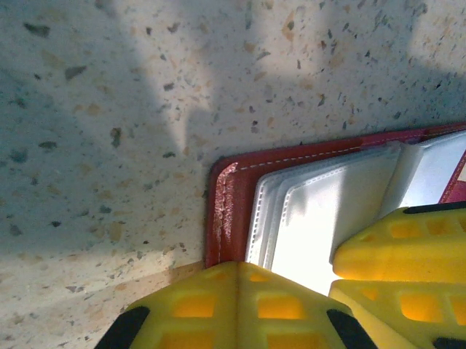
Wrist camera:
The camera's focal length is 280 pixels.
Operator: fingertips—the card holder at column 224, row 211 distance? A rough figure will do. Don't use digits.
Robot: twenty-seven millimetres
